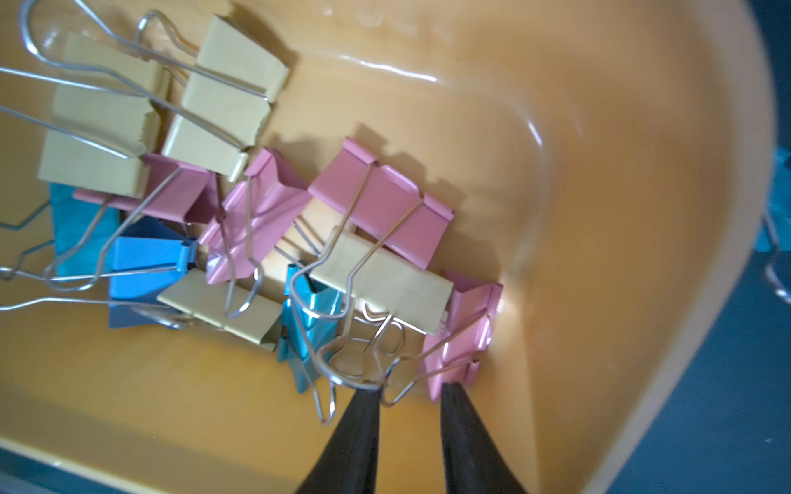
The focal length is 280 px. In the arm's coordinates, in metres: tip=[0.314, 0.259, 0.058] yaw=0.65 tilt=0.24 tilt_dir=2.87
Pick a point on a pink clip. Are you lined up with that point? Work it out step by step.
Pink clip: at (462, 324)
Where the gripper would land: (417, 328)
Gap right in the picture ~ 0.020 m
Gap up in the picture ~ 0.011 m
Picture right, in the arm's axes = (cos(yaw), sin(yaw)) = (cos(0.65), sin(0.65)) = (0.796, 0.605)
Picture up, in the arm's axes = (-sin(yaw), cos(yaw)) = (-0.605, 0.796)
Move = gap right * picture right + gap up * picture up = 0.020 * (0.796, 0.605) + 0.011 * (-0.605, 0.796) = (0.009, 0.021) m
Goal = tip + move = (0.314, 0.259) + (0.009, 0.021) = (0.323, 0.280) m
Length of the move = sqrt(0.009**2 + 0.021**2) = 0.023 m
Lined up (within 0.02 m)? 0.023 >= 0.02, so no
